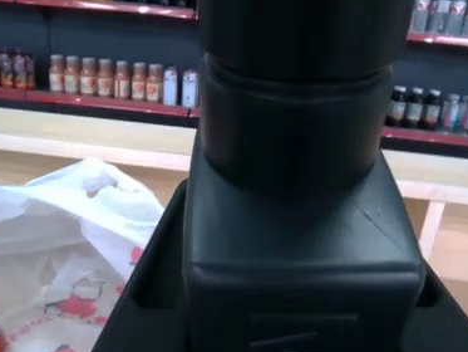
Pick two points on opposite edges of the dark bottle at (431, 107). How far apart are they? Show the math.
Physical size ≈ 17.9 cm
Endpoints: (428, 130), (435, 89)
Size in the image = sqrt((435 - 428)^2 + (130 - 89)^2) = 42 px
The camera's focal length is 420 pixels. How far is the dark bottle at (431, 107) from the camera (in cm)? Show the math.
Distance from the camera = focal length * physical size / size in the image = 420 * 17.9 / 42 = 179.0 cm
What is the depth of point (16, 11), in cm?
192.9
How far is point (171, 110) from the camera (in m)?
1.95
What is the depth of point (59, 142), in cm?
49.8
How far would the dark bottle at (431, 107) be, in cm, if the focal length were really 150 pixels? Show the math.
Distance from the camera = focal length * physical size / size in the image = 150 * 17.9 / 42 = 63.9 cm
